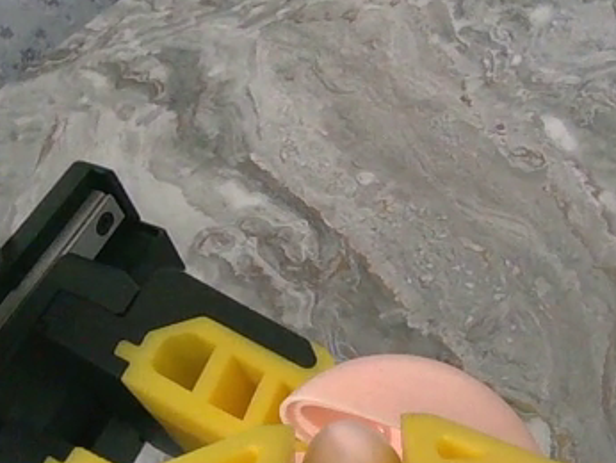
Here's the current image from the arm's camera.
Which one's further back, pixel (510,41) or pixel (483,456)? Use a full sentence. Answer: Of pixel (510,41) and pixel (483,456), the more distant from the viewpoint is pixel (510,41).
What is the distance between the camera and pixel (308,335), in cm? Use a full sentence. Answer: The camera's distance to pixel (308,335) comes out to 36.2 cm.
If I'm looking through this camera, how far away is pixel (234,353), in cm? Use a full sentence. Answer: In this image, the depth of pixel (234,353) is roughly 14.4 cm.
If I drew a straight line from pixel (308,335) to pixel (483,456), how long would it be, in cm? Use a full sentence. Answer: The Euclidean distance from pixel (308,335) to pixel (483,456) measures 28.5 cm.
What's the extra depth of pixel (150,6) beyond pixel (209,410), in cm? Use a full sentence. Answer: Subtracting the depth of pixel (209,410) from that of pixel (150,6) gives 47.9 cm.
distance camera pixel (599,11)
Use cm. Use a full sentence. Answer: The distance from the camera to pixel (599,11) is 44.0 cm.
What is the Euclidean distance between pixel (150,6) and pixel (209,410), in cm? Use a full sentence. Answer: Pixel (150,6) and pixel (209,410) sit about 54.8 cm from each other.
